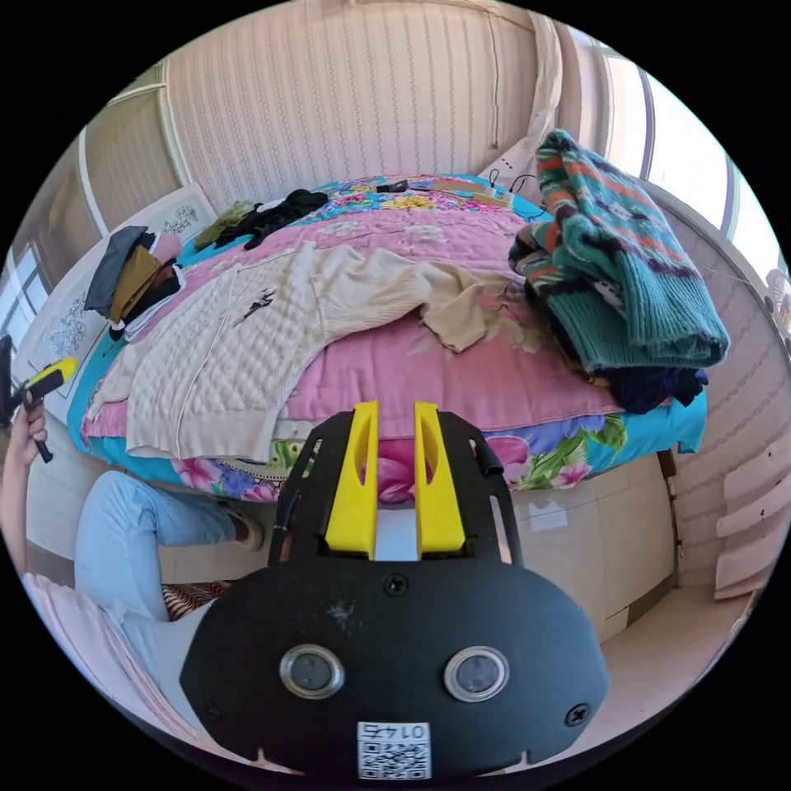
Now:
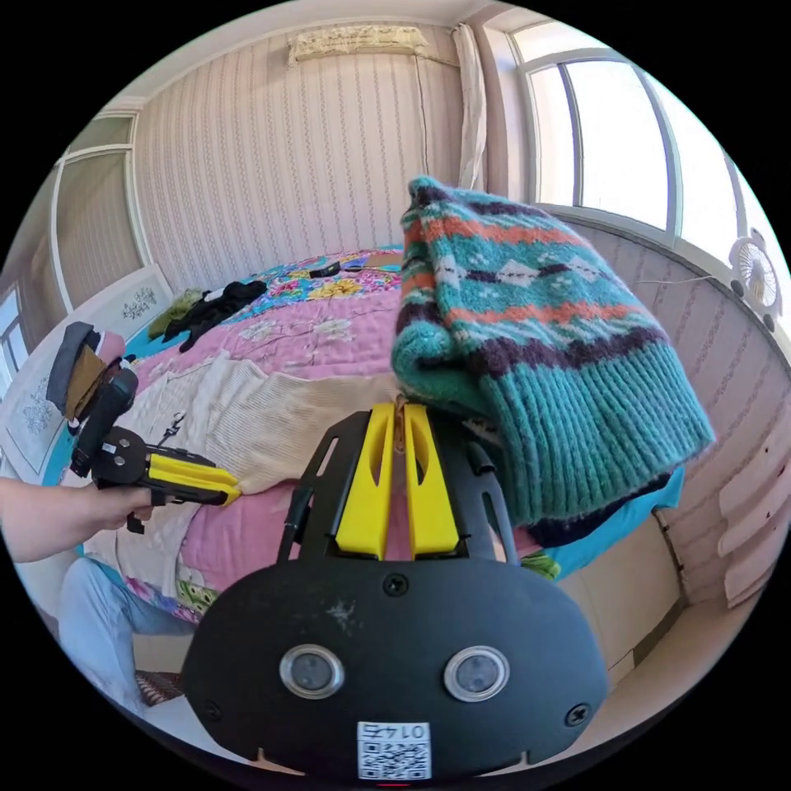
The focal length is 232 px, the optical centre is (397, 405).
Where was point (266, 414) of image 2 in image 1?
[382, 283]
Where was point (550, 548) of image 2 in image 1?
[623, 414]
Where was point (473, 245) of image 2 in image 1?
[597, 185]
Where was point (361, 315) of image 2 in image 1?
[448, 225]
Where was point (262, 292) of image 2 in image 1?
[325, 202]
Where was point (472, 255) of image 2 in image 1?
[596, 191]
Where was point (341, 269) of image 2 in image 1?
[408, 187]
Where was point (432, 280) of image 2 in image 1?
[575, 197]
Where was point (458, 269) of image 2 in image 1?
[591, 196]
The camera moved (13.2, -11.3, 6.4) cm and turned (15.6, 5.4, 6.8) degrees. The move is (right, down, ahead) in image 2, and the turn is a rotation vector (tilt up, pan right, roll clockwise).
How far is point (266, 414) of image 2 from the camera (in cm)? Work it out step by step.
In image 1: (382, 283)
Lens distortion: too large to triangulate
Estimated depth ≈ 34.8 cm
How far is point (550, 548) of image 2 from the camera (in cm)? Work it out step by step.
In image 1: (623, 414)
Lens distortion: too large to triangulate
Estimated depth ≈ 19.3 cm
